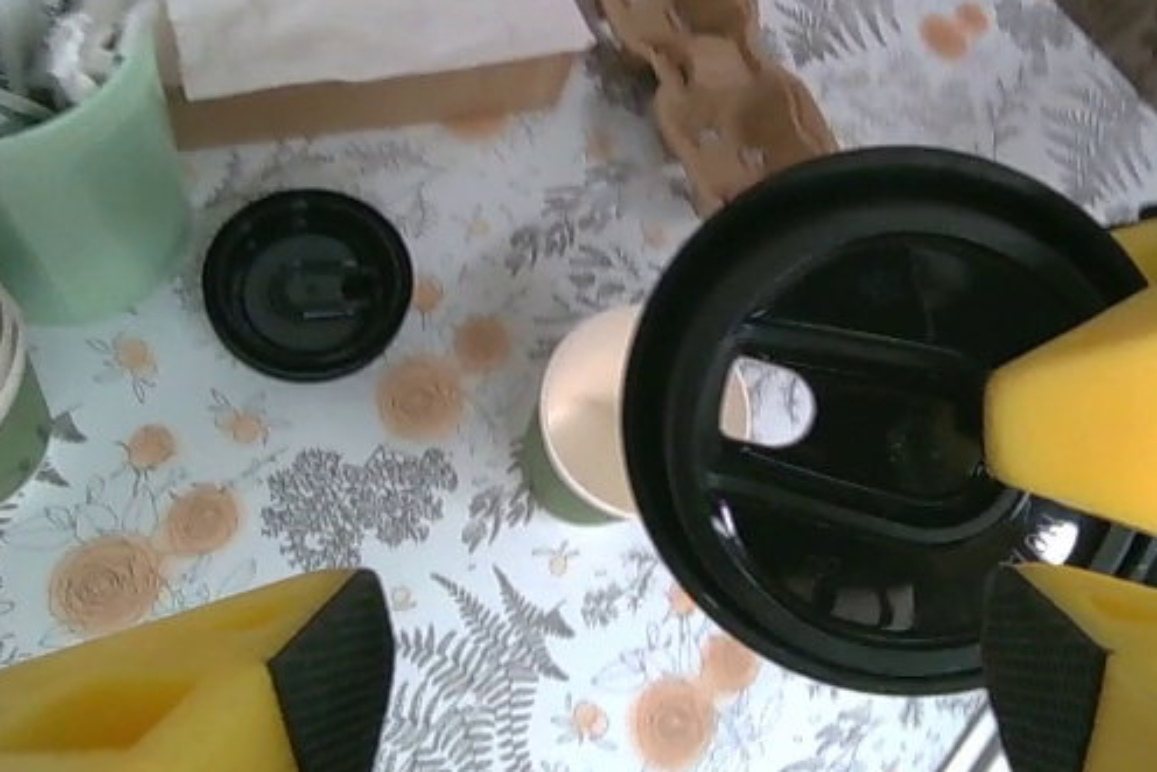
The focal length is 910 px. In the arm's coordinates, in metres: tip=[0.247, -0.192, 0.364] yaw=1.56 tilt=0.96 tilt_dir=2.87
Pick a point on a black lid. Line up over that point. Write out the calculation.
Black lid: pixel (850, 416)
Where the gripper would land: (408, 699)
Error right in the image ≈ 0.037 m
Error up in the image ≈ 0.032 m
Image right, in the arm's axes = (cos(yaw), sin(yaw)) = (cos(1.56), sin(1.56)) = (0.011, 1.000)
Image up, in the arm's axes = (-sin(yaw), cos(yaw)) = (-1.000, 0.011)
Move = error right · image right + error up · image up = 0.037 · (0.011, 1.000) + 0.032 · (-1.000, 0.011) = (-0.032, 0.037) m
Target = tip + move = (0.247, -0.192) + (-0.032, 0.037) = (0.215, -0.155) m
Distance to move = √((-0.032)² + 0.037²) = 0.049 m
Already lined up (within 0.02 m)? 0.049 ≥ 0.02, so no
